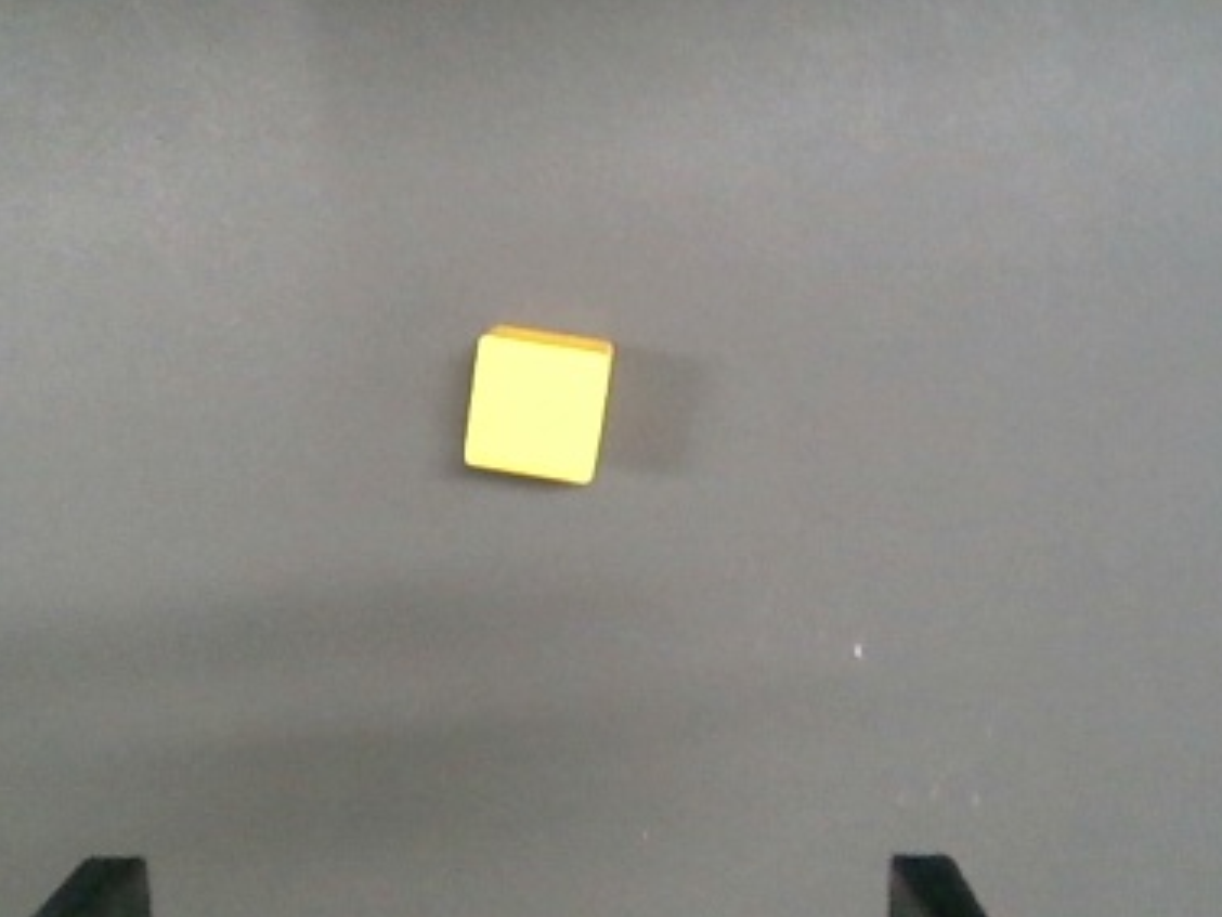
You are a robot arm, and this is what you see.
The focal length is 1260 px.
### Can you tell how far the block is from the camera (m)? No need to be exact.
0.48 meters

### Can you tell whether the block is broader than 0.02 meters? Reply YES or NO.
YES

